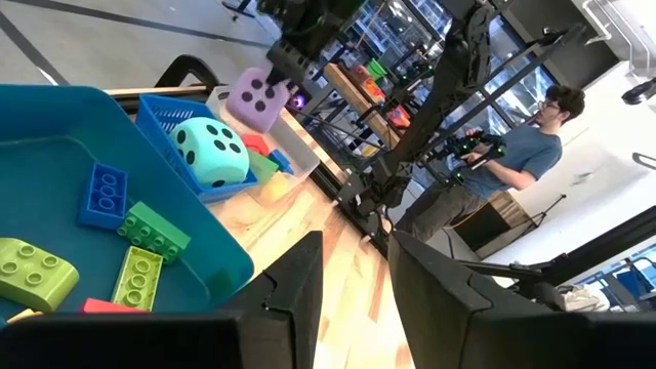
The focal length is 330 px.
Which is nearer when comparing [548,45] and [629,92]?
[548,45]

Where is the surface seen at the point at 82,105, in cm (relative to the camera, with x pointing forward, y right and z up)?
(33.3, -25.1, 8.4)

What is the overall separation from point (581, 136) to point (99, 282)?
468.4 cm

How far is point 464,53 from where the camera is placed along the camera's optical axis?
0.521 m

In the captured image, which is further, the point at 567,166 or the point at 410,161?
the point at 567,166

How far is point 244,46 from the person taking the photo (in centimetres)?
350.5

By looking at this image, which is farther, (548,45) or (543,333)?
(548,45)

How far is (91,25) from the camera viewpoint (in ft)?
6.262

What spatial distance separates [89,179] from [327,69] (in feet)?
5.660

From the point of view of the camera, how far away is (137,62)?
201.3 cm

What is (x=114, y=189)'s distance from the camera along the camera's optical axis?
0.335 metres

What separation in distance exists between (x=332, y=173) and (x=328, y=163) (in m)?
0.078

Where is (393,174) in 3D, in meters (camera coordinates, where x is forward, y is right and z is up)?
(0.684, 0.130, 0.027)

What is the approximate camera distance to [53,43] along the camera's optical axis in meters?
1.608

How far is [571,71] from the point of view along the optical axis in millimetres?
3783

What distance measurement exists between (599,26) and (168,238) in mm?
4675

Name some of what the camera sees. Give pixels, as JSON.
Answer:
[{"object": "person", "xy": [522, 155]}]

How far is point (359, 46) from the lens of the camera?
12.910 feet
